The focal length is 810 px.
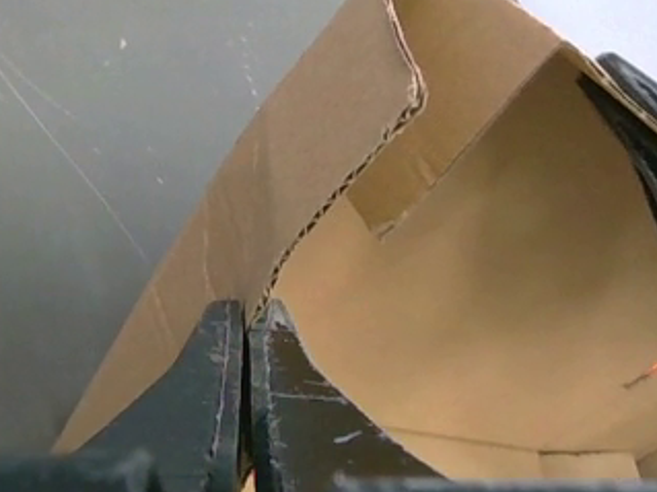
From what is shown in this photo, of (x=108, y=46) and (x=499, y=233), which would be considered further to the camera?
(x=108, y=46)

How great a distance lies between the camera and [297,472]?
74mm

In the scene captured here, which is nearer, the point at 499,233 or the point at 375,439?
the point at 375,439

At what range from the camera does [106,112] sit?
352mm

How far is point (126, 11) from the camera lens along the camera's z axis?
0.392 meters

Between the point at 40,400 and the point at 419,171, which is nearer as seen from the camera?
the point at 419,171

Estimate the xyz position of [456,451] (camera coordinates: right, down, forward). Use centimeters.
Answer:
(5.6, 9.2, 37.0)

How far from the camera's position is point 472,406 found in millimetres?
353

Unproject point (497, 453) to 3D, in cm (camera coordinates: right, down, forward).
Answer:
(7.7, 9.6, 38.5)

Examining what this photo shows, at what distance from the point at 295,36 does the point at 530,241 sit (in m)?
0.256

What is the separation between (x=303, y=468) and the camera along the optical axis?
0.076m

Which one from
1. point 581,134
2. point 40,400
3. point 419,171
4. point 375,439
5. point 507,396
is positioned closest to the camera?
point 375,439

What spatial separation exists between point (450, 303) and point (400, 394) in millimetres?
55

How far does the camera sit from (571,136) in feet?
0.800

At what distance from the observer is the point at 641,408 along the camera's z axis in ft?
1.269

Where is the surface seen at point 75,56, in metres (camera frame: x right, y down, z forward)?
(-0.116, -0.086, 0.355)

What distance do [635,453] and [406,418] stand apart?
5.87 inches

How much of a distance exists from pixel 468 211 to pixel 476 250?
2.0 cm

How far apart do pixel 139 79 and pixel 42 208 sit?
9.8 cm

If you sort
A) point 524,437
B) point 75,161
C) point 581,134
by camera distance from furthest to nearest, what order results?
point 524,437, point 75,161, point 581,134

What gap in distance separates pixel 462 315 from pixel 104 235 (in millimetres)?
144

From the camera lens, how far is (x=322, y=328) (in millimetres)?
286

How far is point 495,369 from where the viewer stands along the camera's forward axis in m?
0.333
